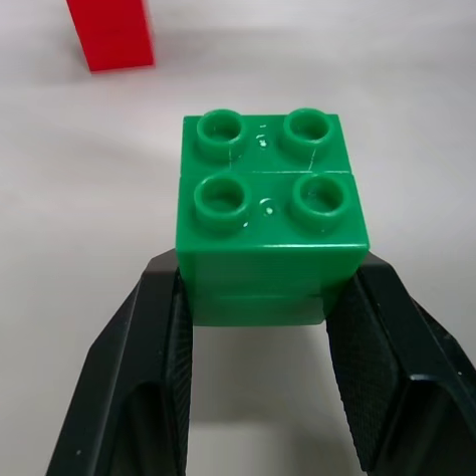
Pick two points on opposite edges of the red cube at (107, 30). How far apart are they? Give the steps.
True span ≈ 3.0 cm
Edges: (78, 34), (147, 25)
Span in the image = √((147 − 78)² + (34 − 25)²) = 70 px
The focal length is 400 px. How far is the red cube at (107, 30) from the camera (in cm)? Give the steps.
Distance from the camera = focal length × true span ÷ span in the image = 400 × 3.0 ÷ 70 = 17.1 cm
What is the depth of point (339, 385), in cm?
7.9
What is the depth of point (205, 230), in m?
0.069
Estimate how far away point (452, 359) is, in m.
0.061
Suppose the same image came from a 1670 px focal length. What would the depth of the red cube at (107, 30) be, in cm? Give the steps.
Distance from the camera = focal length × true span ÷ span in the image = 1670 × 3.0 ÷ 70 = 71.6 cm
